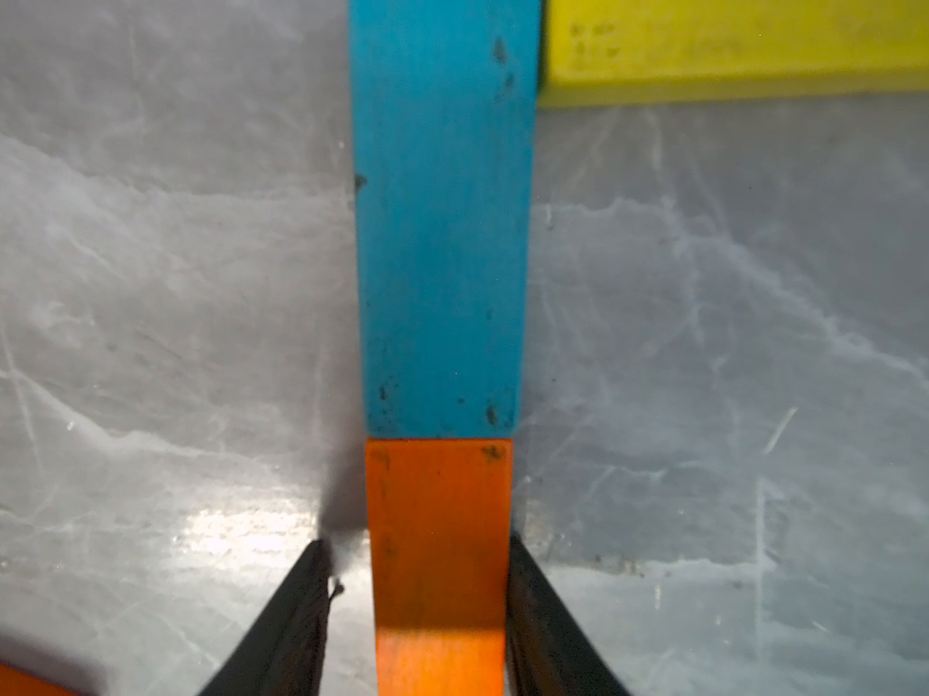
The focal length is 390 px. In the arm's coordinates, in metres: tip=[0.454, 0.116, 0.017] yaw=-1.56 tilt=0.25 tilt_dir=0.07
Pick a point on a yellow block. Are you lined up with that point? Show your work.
Yellow block: pixel (626, 51)
Going straight down, the gripper lands at: (418, 562)
Gap right in the image ≈ 0.032 m
Gap up in the image ≈ 0.098 m
Image right, in the arm's axes = (cos(yaw), sin(yaw)) = (cos(-1.56), sin(-1.56)) = (0.011, -1.000)
Image up, in the arm's axes = (-sin(yaw), cos(yaw)) = (1.000, 0.011)
Move = gap right × image right + gap up × image up = 0.032 × (0.011, -1.000) + 0.098 × (1.000, 0.011) = (0.098, -0.031) m
Target = tip + move = (0.454, 0.116) + (0.098, -0.031) = (0.552, 0.085) m
Distance to move = √(0.098² + (-0.031)²) = 0.103 m
Lined up (within 0.02 m)? 0.103 ≥ 0.02, so no
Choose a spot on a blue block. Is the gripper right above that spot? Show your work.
Blue block: pixel (445, 59)
Going straight down, the gripper lands at: (418, 562)
Gap right in the image ≈ 0.004 m
Gap up in the image ≈ 0.097 m
Image right, in the arm's axes = (cos(yaw), sin(yaw)) = (cos(-1.56), sin(-1.56)) = (0.011, -1.000)
Image up, in the arm's axes = (-sin(yaw), cos(yaw)) = (1.000, 0.011)
Move = gap right × image right + gap up × image up = 0.004 × (0.011, -1.000) + 0.097 × (1.000, 0.011) = (0.097, -0.003) m
Target = tip + move = (0.454, 0.116) + (0.097, -0.003) = (0.551, 0.113) m
Distance to move = √(0.097² + (-0.003)²) = 0.097 m
Lined up (within 0.02 m)? 0.097 ≥ 0.02, so no
